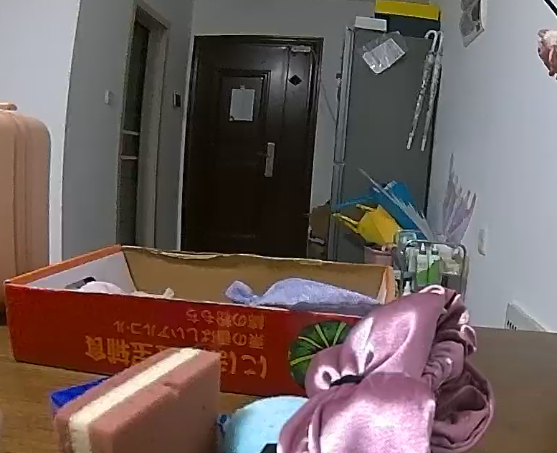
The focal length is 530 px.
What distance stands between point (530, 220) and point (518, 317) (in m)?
0.276

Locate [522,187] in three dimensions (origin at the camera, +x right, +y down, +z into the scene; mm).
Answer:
(712, -137, 1466)

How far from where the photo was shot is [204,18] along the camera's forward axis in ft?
15.571

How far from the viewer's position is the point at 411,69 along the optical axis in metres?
2.960

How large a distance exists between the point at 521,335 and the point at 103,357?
1.534ft

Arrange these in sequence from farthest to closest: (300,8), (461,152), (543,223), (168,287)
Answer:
(300,8), (461,152), (543,223), (168,287)

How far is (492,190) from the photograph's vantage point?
177.0 centimetres

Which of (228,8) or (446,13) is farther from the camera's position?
(228,8)

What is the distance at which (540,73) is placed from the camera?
1367 mm

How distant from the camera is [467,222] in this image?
6.717ft

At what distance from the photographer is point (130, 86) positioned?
381.0 centimetres

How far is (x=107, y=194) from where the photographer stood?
11.190ft

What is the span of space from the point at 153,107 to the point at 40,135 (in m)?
3.732

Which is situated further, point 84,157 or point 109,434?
point 84,157

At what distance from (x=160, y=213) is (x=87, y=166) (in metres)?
1.416

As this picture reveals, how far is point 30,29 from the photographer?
2652mm

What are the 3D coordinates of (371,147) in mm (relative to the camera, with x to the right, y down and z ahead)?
(523, -464, 3030)

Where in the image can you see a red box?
[175,335]
